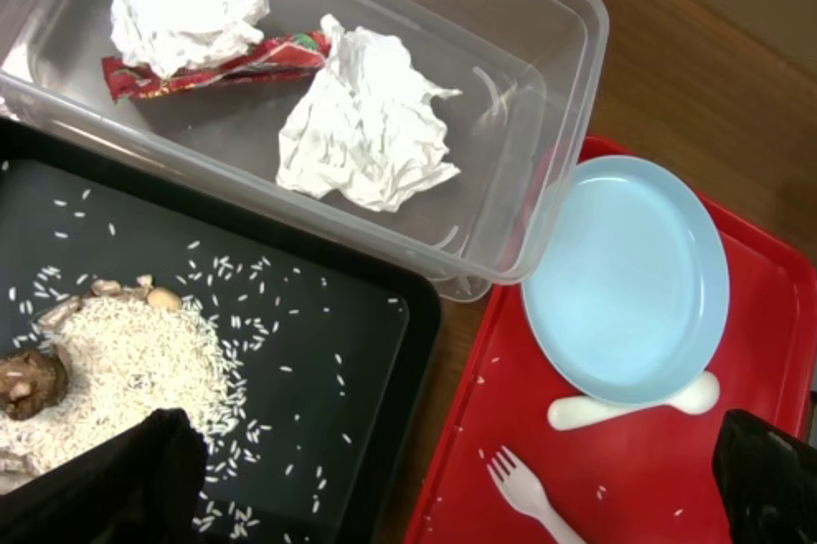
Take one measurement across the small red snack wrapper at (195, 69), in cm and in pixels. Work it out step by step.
Physical size ≈ 12.4 cm
Opposite edges: (106, 80), (327, 53)
Size in the image = √((327 − 106)² + (80 − 53)²) = 223 px
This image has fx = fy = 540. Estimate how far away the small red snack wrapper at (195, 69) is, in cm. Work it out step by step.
Depth = focal length × physical size ÷ size in the image = 540 × 12.4 ÷ 223 = 30.0 cm
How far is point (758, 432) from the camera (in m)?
0.082
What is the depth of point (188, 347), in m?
0.308
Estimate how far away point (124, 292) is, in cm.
30.1
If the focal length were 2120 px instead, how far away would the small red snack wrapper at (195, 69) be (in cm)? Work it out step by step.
Depth = focal length × physical size ÷ size in the image = 2120 × 12.4 ÷ 223 = 117.9 cm
